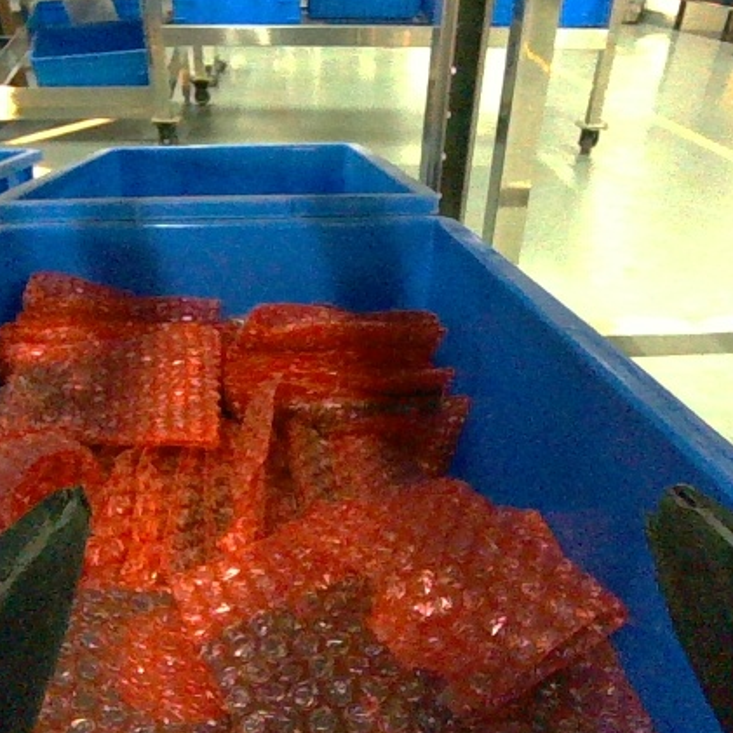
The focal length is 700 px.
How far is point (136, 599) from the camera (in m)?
0.268
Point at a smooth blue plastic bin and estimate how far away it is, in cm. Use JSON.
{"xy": [326, 178], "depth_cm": 97.9}
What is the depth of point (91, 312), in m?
0.484
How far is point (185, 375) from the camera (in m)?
0.415
